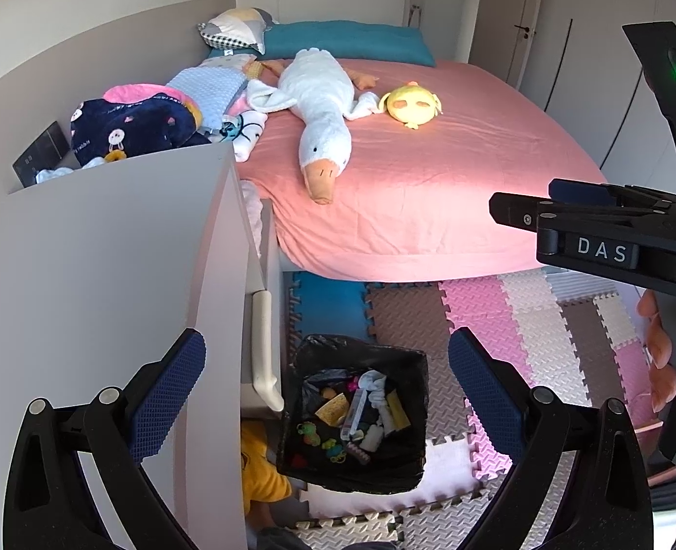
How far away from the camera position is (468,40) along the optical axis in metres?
2.721

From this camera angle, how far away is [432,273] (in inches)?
40.60

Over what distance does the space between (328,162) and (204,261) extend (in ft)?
1.706

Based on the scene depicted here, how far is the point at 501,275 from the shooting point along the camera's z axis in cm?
113.5

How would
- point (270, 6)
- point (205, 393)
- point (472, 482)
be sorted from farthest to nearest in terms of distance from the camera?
point (270, 6) > point (472, 482) > point (205, 393)

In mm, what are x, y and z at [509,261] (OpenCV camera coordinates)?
(665, -41, 1026)

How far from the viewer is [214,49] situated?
128.0cm

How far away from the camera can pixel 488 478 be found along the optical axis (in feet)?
2.270

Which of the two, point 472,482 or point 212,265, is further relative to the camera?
point 472,482

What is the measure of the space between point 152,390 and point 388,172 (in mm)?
778

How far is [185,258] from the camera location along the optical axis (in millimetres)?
218

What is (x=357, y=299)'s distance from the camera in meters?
1.064

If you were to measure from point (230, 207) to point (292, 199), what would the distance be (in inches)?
17.01

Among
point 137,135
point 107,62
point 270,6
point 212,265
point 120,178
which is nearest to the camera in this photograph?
point 212,265

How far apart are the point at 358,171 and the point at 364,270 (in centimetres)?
34.4

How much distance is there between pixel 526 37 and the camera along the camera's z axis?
1.503 m

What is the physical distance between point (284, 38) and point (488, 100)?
118.8 cm

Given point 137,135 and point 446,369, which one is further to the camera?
point 446,369

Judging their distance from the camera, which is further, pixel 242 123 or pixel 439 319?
pixel 439 319

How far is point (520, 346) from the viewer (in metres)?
0.949

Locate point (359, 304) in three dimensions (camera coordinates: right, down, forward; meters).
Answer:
(0.075, 0.105, 1.056)

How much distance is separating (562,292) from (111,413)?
151.3 centimetres

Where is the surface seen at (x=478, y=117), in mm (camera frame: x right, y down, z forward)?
(604, -652, 1038)
